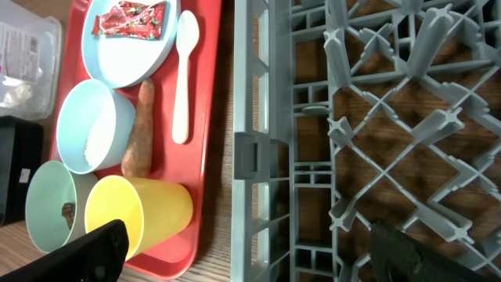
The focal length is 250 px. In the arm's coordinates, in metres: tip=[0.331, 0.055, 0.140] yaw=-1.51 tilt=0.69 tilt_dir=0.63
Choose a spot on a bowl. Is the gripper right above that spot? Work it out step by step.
Bowl: pixel (98, 113)
Going straight down, the gripper lands at: (315, 199)
Error right in the image ~ -0.293 m
Error up in the image ~ 0.105 m
Image right, in the arm's axes = (cos(yaw), sin(yaw)) = (cos(-1.51), sin(-1.51)) = (0.061, -0.998)
Image up, in the arm's axes = (-sin(yaw), cos(yaw)) = (0.998, 0.061)
Move = error right * image right + error up * image up = -0.293 * (0.061, -0.998) + 0.105 * (0.998, 0.061) = (0.087, 0.299) m
Goal = tip + move = (0.331, 0.055) + (0.087, 0.299) = (0.418, 0.354) m
Length of the move = sqrt(0.087**2 + 0.299**2) = 0.311 m
Lined up (within 0.02 m)? 0.311 >= 0.02, so no
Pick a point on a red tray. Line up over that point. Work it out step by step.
Red tray: pixel (166, 261)
Going straight down, the gripper lands at: (315, 199)
Error right in the image ~ -0.173 m
Error up in the image ~ -0.080 m
Image right, in the arm's axes = (cos(yaw), sin(yaw)) = (cos(-1.51), sin(-1.51)) = (0.061, -0.998)
Image up, in the arm's axes = (-sin(yaw), cos(yaw)) = (0.998, 0.061)
Move = error right * image right + error up * image up = -0.173 * (0.061, -0.998) + (-0.080) * (0.998, 0.061) = (-0.090, 0.168) m
Goal = tip + move = (0.331, 0.055) + (-0.090, 0.168) = (0.241, 0.223) m
Length of the move = sqrt((-0.090)**2 + 0.168**2) = 0.191 m
Lined up before the move (within 0.02 m)? 0.191 >= 0.02, so no
